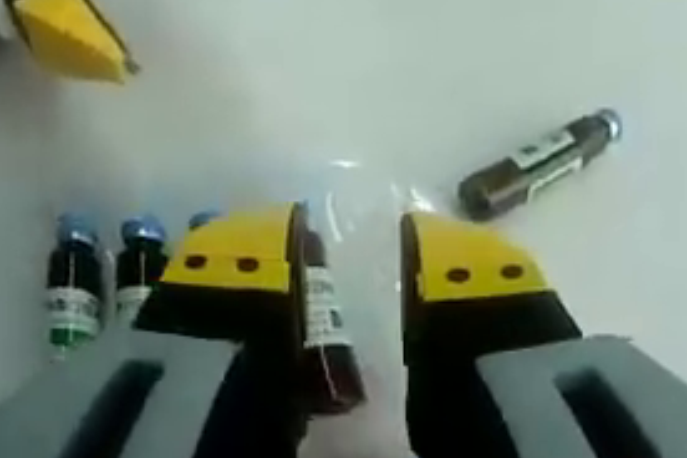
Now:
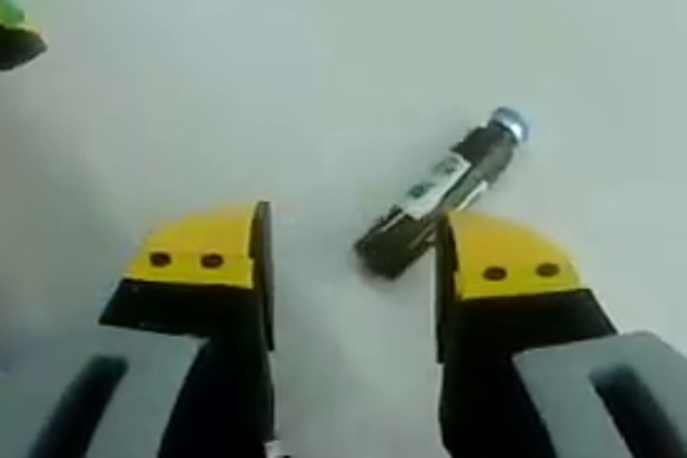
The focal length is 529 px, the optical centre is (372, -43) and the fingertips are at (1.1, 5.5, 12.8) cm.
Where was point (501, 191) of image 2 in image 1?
[587, 174]
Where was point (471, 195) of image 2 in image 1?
[565, 167]
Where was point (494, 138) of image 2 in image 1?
[595, 128]
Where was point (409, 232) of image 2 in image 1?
[508, 180]
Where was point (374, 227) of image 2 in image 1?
[483, 170]
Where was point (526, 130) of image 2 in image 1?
[620, 130]
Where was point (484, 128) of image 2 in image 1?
[589, 118]
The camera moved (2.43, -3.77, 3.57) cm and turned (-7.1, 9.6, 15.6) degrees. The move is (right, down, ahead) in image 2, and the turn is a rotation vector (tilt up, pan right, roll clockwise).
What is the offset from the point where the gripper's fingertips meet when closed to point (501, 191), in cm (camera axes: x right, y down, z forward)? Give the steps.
Same point in image 1: (587, 174)
Lens distortion: noticeable, but triangulation still works here
Corrected for the turn = (587, 174) rotated by (7.1, -9.6, -15.6) degrees = (521, 44)
Parallax in y = 44 - 191 = -147 px
Pixels from centre = 44 - (-43) = 87 px
Depth = (focal length * move down - pixels from centre * move ahead) / parallax = (529 * (-3.77) - 87 * 3.57) / (-147) = (-1994.33 - 310.59) / (-147) = -2304.92 / (-147) = 15.7 cm
Right of the camera: about 4.2 cm
Down from the camera: about 7.6 cm
Offset = (right, down, depth) - fingertips = (4.2, 7.6, 15.7) - (1.1, 5.5, 12.8) = (3.1, 2.1, 2.9) cm
Would the fingertips close on that exact spot? no
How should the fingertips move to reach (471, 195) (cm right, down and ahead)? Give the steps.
Same point in image 1: (565, 167)
Lens distortion: noticeable, but triangulation still works here
Corrected for the turn = (565, 167) rotated by (7.1, -9.6, -15.6) degrees = (502, 44)
Parallax in y = 44 - 195 = -151 px
Pixels from centre = 44 - (-43) = 87 px
Depth = (focal length * move down - pixels from centre * move ahead) / parallax = (529 * (-3.77) - 87 * 3.57) / (-151) = (-1994.33 - 310.59) / (-151) = -2304.92 / (-151) = 15.3 cm
Right of the camera: about 3.1 cm
Down from the camera: about 7.5 cm
Offset = (right, down, depth) - fingertips = (3.1, 7.5, 15.3) - (1.1, 5.5, 12.8) = (2.0, 2.0, 2.5) cm
Would the fingertips close on that exact spot? no
